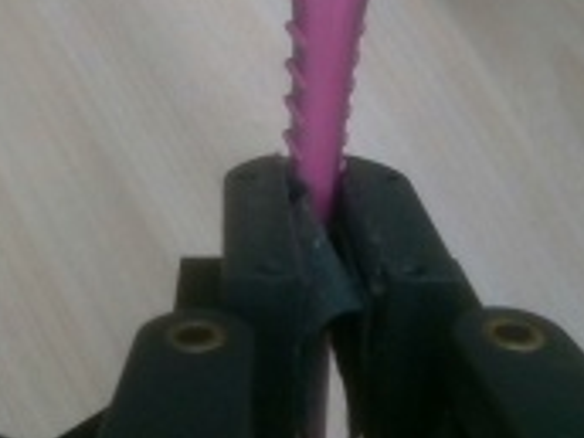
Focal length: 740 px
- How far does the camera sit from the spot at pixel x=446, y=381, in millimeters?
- 75 mm
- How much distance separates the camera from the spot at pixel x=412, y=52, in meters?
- 0.20 m
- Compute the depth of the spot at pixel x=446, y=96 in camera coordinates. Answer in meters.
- 0.20 m
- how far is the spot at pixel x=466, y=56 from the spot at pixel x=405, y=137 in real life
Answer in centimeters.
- 3 cm
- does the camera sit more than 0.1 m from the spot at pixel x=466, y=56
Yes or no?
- yes
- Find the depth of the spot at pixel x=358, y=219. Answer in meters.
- 0.09 m
